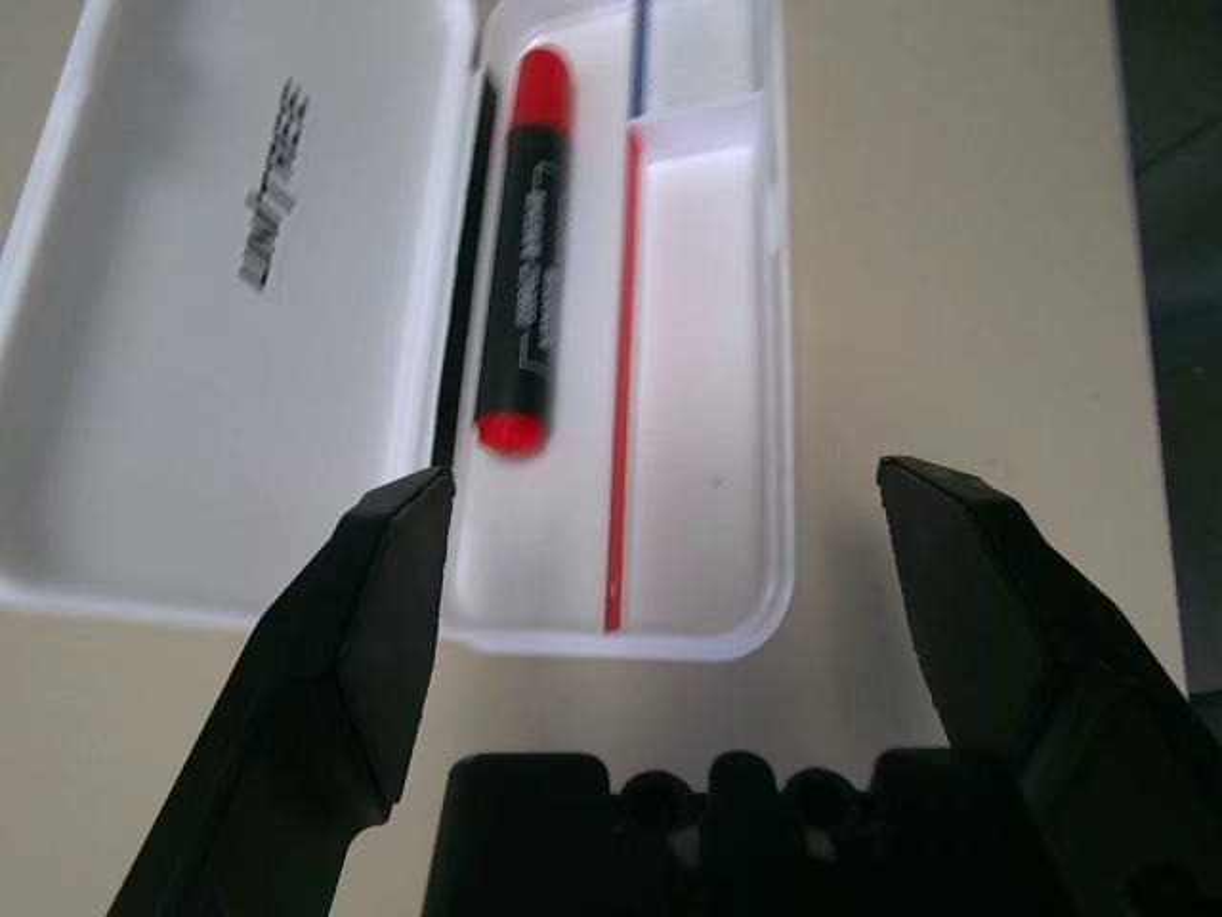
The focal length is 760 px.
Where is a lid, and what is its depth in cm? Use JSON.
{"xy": [249, 205], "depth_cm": 16.6}
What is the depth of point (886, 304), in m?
0.176
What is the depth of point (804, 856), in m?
0.056
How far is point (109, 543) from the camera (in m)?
0.133
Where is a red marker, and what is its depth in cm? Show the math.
Location: (524, 297)
Endpoints: (496, 248), (556, 254)
Apparent span = √((556 - 496)² + (254 - 248)²) = 60 px
Actual span ≈ 1.6 cm
Distance = focal length · actual span / apparent span = 760 · 1.6 / 60 = 20.3 cm
